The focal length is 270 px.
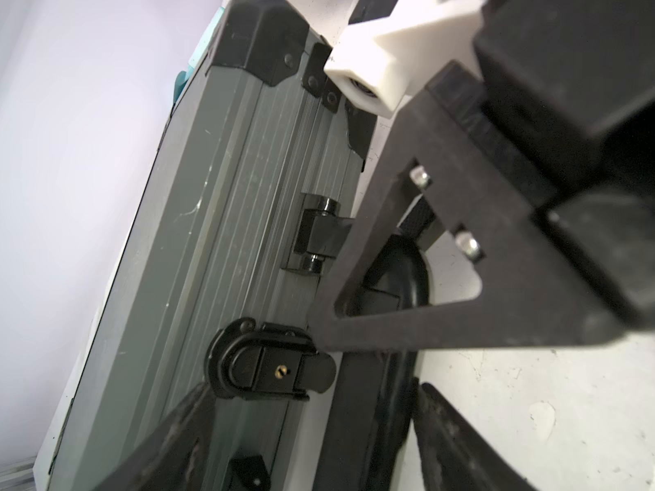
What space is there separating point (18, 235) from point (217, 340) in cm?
51.2

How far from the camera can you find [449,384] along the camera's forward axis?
0.185 meters

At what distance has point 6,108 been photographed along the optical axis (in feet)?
1.163

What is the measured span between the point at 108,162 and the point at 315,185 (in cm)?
48.5

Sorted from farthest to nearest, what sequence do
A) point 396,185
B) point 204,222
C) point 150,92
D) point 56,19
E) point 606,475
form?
point 150,92, point 56,19, point 606,475, point 204,222, point 396,185

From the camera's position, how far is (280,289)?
0.135 m

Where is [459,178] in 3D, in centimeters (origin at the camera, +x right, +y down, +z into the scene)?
(3.1, -1.5, 6.7)

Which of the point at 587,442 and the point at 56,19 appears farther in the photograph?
the point at 56,19

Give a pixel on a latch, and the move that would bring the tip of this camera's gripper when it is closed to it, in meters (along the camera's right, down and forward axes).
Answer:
[267,368], offset (-0.023, 0.000, 0.021)

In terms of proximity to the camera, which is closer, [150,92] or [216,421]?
[216,421]

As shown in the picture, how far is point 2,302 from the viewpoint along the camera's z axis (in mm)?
409

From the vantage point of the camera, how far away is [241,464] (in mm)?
123

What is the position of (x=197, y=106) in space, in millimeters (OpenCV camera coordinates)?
(-55, -54, 113)

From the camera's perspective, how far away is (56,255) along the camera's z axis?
43.8 cm

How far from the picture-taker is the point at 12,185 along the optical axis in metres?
0.380

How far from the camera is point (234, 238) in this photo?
12.0cm

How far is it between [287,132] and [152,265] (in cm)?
8.2
